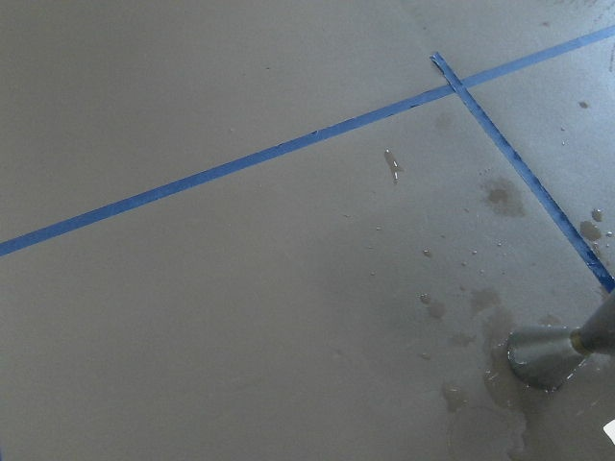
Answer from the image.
What's the z-distance of the point at x=386, y=316 from the camera, in meters? Number only. 0.297
what depth is the point at x=299, y=255 at
(Unit: meters) Number only. 0.313
What depth would a depth sensor at the camera report for the point at x=210, y=212, in meters? Number only. 0.324
From this vantage point, how far off is the point at x=11, y=150, in meters? Number only. 0.340
At what distance from the camera does the point at x=56, y=263 appear, in meters? Number only. 0.304
Say the depth of the point at x=166, y=347. (Unit: meters) Number only. 0.283
depth from camera for the point at x=556, y=372
(Unit: meters) Number only. 0.268
